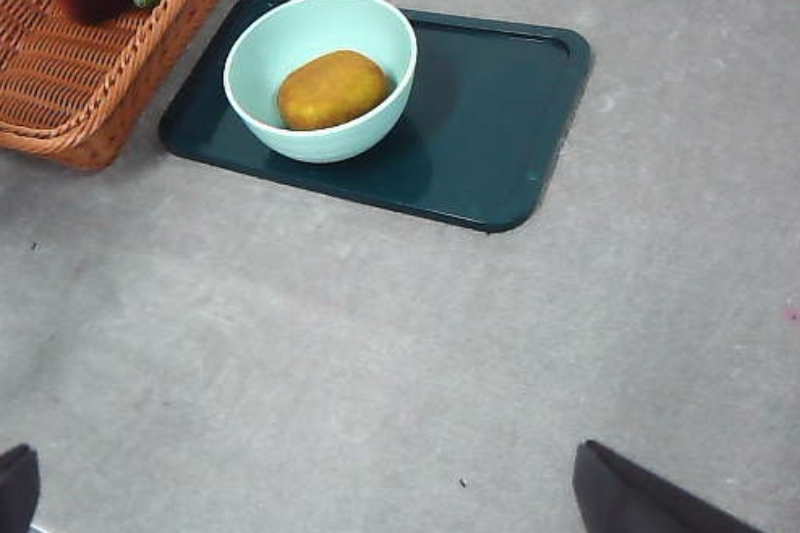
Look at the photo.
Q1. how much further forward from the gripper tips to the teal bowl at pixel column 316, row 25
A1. About 0.410 m.

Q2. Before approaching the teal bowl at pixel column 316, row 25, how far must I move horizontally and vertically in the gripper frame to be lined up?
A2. Right: 0.007 m / up: 0.061 m.

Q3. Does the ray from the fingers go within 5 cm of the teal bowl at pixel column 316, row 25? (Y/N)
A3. N.

